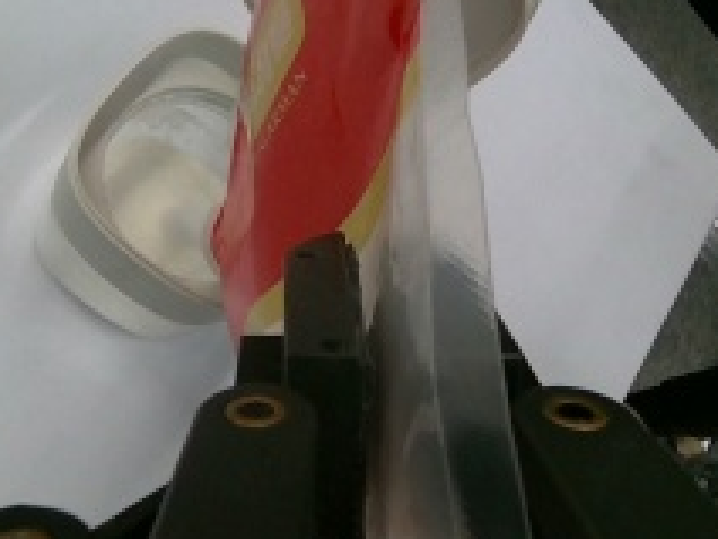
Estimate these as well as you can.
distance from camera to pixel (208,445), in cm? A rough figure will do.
Approximately 7 centimeters.

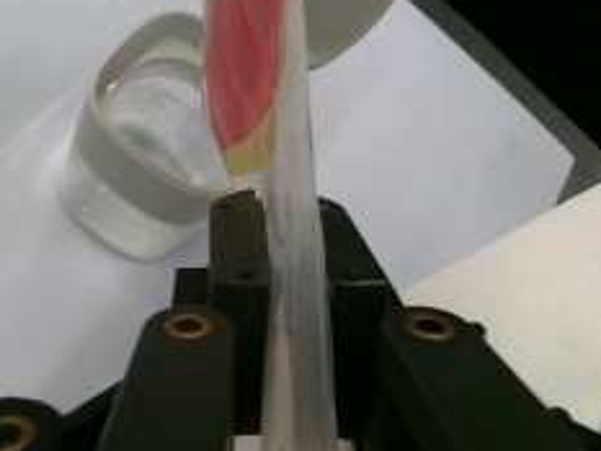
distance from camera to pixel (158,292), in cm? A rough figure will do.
Approximately 29 centimeters.

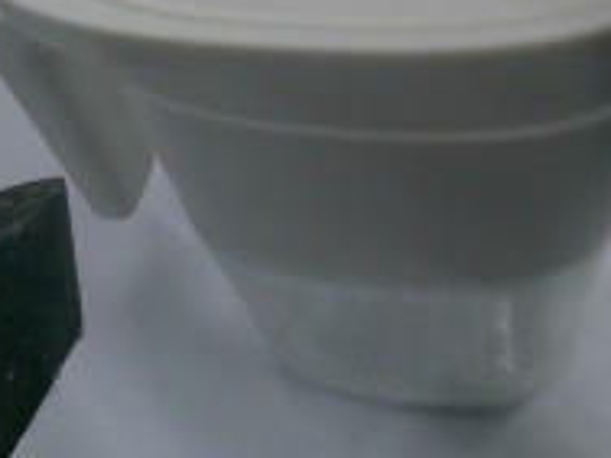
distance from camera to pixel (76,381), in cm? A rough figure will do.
Approximately 18 centimeters.

